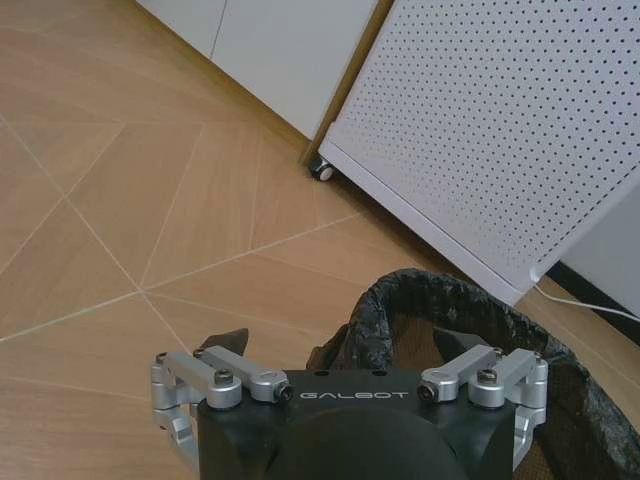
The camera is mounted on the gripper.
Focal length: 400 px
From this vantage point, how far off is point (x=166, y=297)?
20.5in
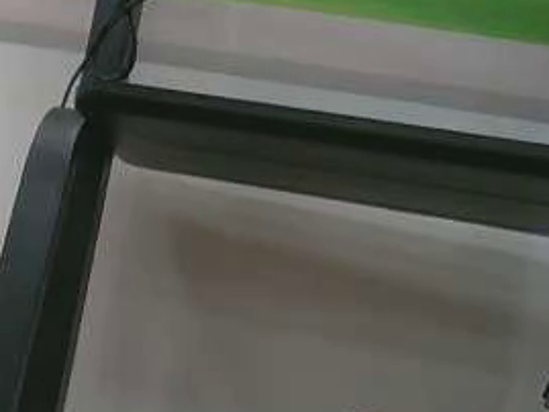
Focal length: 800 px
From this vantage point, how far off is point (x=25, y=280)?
24.4in
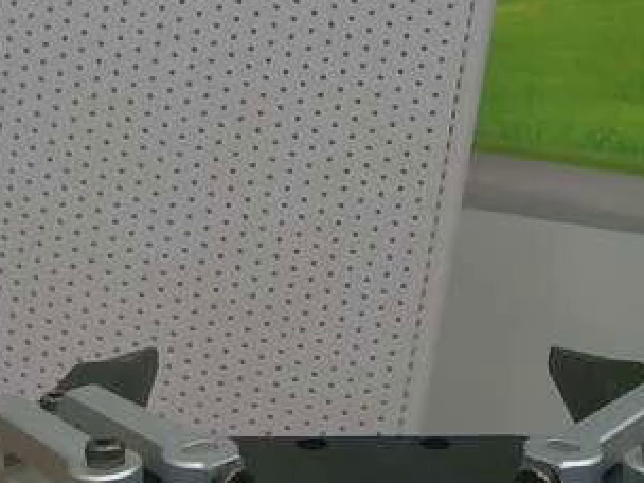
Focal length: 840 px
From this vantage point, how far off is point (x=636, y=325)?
50.0in
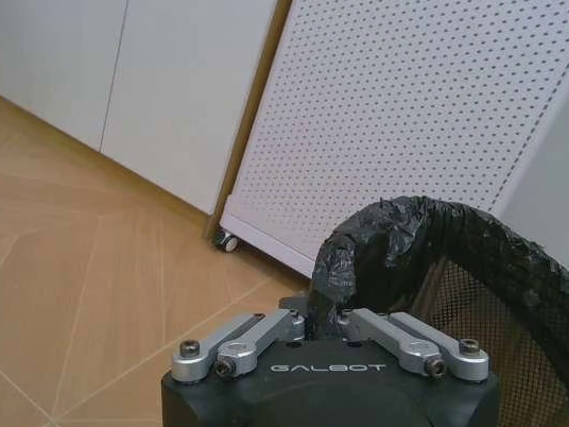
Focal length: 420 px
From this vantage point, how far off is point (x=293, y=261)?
38.1in
